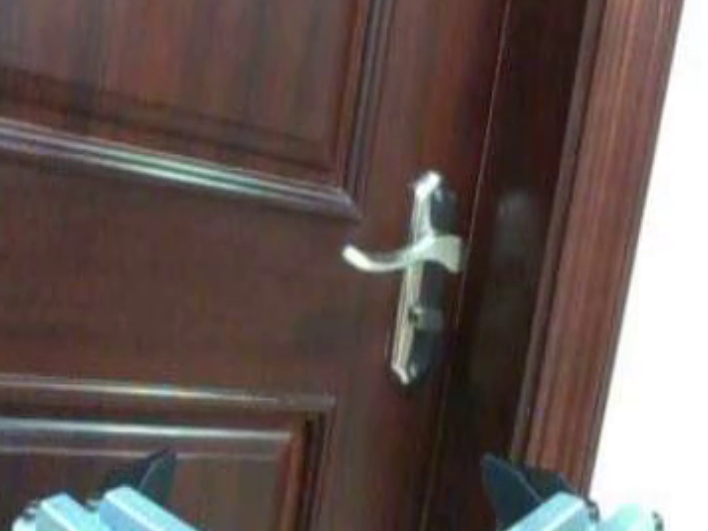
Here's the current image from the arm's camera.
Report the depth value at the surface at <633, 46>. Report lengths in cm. around 50.4 cm
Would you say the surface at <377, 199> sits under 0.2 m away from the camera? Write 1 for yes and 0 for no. 0
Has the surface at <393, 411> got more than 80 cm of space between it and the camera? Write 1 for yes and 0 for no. 0
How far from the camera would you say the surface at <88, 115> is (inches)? around 17.3 in
